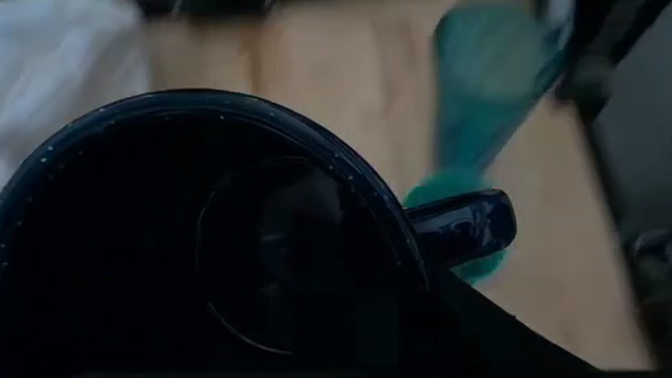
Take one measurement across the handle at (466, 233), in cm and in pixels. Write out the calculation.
Actual span ≈ 1.9 cm
Endpoints: (455, 195), (473, 258)
Span in pixels = sqrt((473 - 455)^2 + (258 - 195)^2) = 66 px
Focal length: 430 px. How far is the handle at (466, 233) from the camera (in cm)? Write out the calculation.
Distance from the camera = focal length * actual span / span in pixels = 430 * 1.9 / 66 = 12.4 cm
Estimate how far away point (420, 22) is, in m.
0.511
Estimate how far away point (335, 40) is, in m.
0.504
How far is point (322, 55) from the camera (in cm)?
49.6
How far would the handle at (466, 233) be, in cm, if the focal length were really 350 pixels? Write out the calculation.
Distance from the camera = focal length * actual span / span in pixels = 350 * 1.9 / 66 = 10.1 cm
